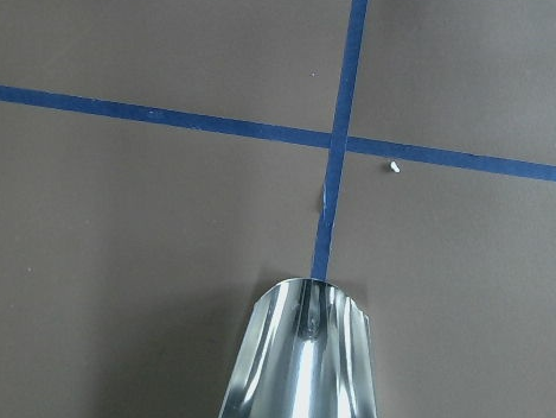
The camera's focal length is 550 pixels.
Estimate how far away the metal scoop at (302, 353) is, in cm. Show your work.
Actual span ≈ 8.1 cm
Edges: (238, 353), (370, 353)
Span in pixels = 370 - 238 = 132 px
Depth = focal length × actual span / span in pixels = 550 × 8.1 / 132 = 33.8 cm
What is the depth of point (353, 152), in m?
0.355
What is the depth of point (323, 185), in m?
0.354
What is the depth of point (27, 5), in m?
0.357
